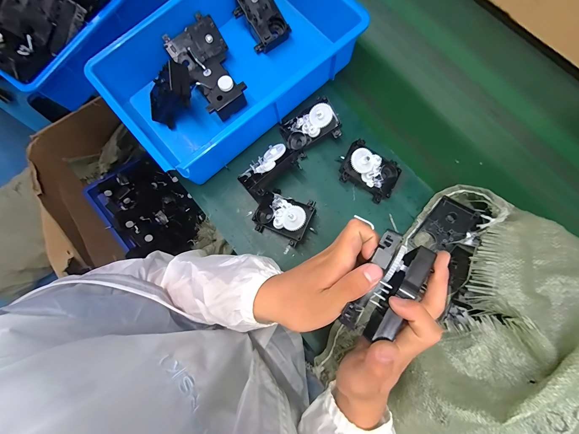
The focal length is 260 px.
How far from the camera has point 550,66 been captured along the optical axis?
52.5cm

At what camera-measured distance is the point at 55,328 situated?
0.229 meters

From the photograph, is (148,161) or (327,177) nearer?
(327,177)

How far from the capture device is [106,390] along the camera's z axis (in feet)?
0.682

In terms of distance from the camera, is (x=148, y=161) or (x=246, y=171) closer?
(x=246, y=171)

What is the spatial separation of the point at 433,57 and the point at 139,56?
2.138 ft

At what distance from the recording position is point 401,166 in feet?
1.514

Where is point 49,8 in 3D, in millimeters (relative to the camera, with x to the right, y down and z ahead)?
(-418, -364, 446)

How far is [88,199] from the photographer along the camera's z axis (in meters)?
1.060

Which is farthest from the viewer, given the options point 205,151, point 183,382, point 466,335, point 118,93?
point 118,93

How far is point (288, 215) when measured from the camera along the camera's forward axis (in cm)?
42.3

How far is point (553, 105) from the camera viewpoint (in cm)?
54.7

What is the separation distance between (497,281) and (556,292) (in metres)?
0.062

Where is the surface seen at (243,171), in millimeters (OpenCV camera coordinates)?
(-85, -83, 471)

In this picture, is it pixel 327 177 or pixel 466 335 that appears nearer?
pixel 466 335

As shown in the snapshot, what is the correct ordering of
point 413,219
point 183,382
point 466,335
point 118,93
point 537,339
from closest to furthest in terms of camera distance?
point 183,382, point 537,339, point 466,335, point 413,219, point 118,93

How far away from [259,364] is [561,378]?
346mm

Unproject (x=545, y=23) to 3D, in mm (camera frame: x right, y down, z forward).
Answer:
(490, -371, 492)

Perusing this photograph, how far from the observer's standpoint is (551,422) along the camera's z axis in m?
0.270

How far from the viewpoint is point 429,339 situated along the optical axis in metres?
0.208

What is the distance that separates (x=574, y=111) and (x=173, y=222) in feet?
3.990

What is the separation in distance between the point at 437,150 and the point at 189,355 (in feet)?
1.796

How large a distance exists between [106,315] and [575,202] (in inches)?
29.48
